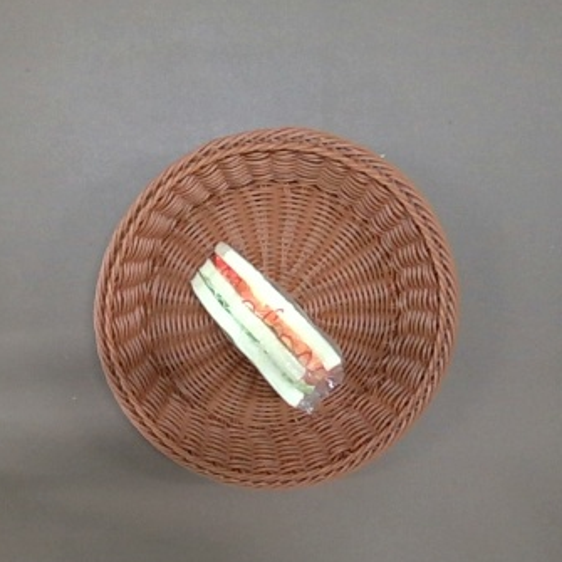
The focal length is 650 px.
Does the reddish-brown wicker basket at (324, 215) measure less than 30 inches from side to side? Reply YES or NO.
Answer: YES
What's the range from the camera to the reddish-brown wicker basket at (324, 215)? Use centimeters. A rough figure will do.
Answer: 55 centimeters
